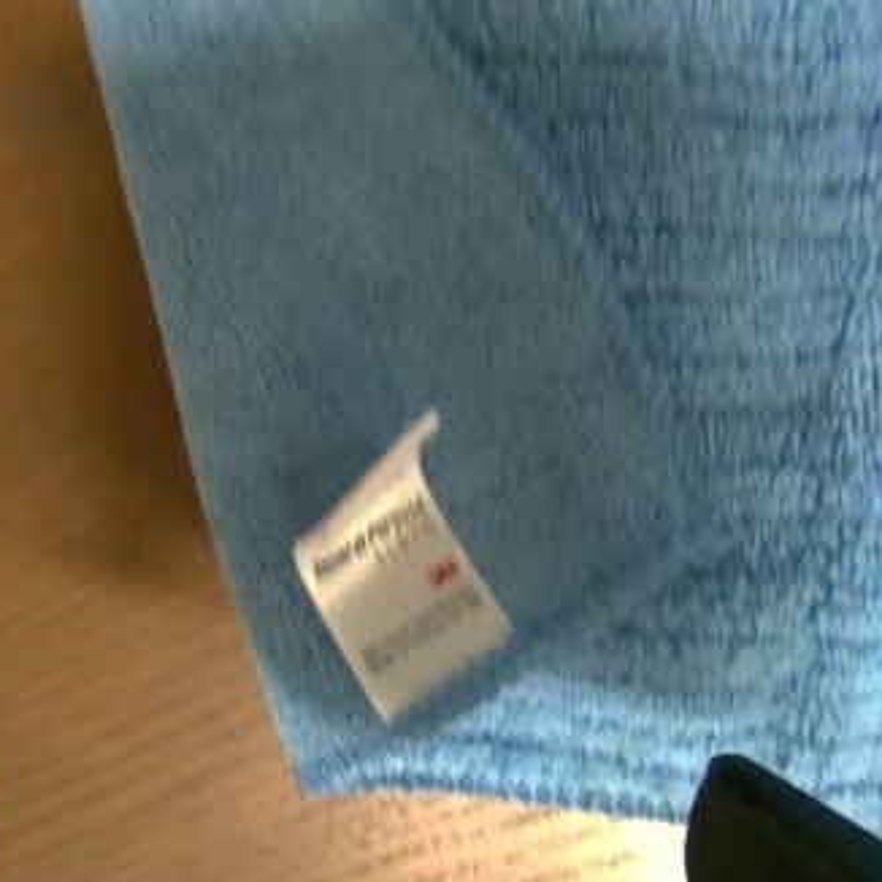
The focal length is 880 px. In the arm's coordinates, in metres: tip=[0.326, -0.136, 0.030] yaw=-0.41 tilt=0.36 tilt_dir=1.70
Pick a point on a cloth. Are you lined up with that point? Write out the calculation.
Cloth: pixel (750, 247)
Going straight down, the gripper lands at: (355, 715)
Error right in the picture: about 0.049 m
Error up in the picture: about 0.062 m
Picture right, in the arm's axes = (cos(yaw), sin(yaw)) = (cos(-0.41), sin(-0.41)) = (0.917, -0.399)
Picture up, in the arm's axes = (-sin(yaw), cos(yaw)) = (0.399, 0.917)
Move = error right * picture right + error up * picture up = 0.049 * (0.917, -0.399) + 0.062 * (0.399, 0.917) = (0.070, 0.037) m
Target = tip + move = (0.326, -0.136) + (0.070, 0.037) = (0.396, -0.099) m
Length of the move = sqrt(0.070^2 + 0.037^2) = 0.079 m
Lined up (within 0.02 m)? 0.079 >= 0.02, so no
